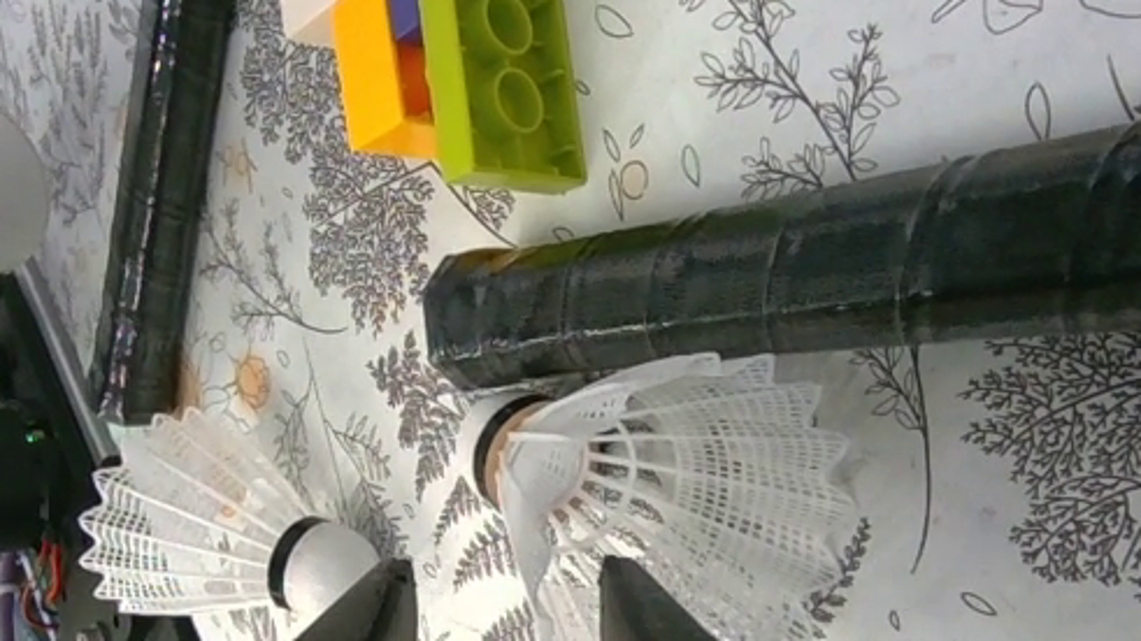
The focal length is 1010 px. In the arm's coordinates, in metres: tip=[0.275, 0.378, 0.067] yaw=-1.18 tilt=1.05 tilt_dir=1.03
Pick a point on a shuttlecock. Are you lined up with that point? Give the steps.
Shuttlecock: at (210, 539)
Where the gripper would land, going straight down: (738, 525)
Gap right in the image ~ -0.169 m
Gap up in the image ~ -0.021 m
Image right, in the arm's axes = (cos(yaw), sin(yaw)) = (cos(-1.18), sin(-1.18)) = (0.381, -0.925)
Image up, in the arm's axes = (-sin(yaw), cos(yaw)) = (0.925, 0.381)
Move = gap right * image right + gap up * image up = -0.169 * (0.381, -0.925) + (-0.021) * (0.925, 0.381) = (-0.084, 0.148) m
Target = tip + move = (0.275, 0.378) + (-0.084, 0.148) = (0.191, 0.526) m
Length of the move = sqrt((-0.084)**2 + 0.148**2) = 0.170 m
Lined up (within 0.02 m)? 0.170 >= 0.02, so no
